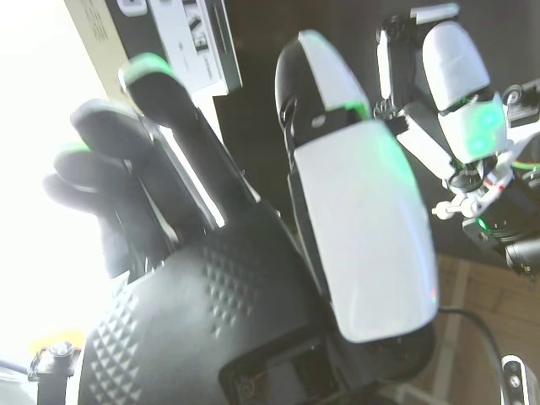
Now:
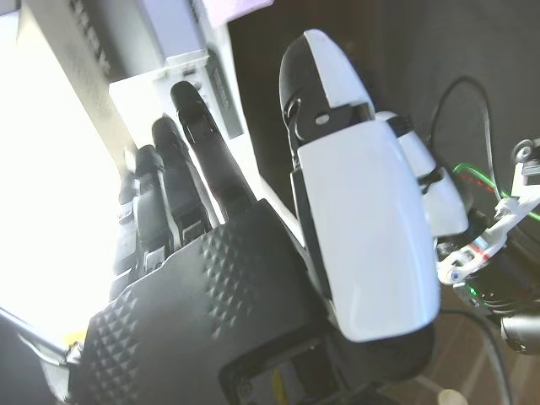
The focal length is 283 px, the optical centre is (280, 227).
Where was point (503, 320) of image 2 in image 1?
[508, 248]
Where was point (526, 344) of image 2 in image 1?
[531, 265]
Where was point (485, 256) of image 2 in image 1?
[501, 187]
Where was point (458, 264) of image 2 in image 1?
[476, 198]
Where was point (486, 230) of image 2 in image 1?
[494, 167]
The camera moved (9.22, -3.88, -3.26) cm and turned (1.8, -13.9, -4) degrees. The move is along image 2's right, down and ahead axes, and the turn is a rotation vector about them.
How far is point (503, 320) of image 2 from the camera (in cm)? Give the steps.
Same point in image 1: (508, 248)
Lens distortion: too large to triangulate
Depth by eye ≈ 24.9 cm
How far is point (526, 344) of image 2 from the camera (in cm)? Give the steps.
Same point in image 1: (531, 265)
Lens distortion: too large to triangulate
Depth by eye ≈ 23.7 cm
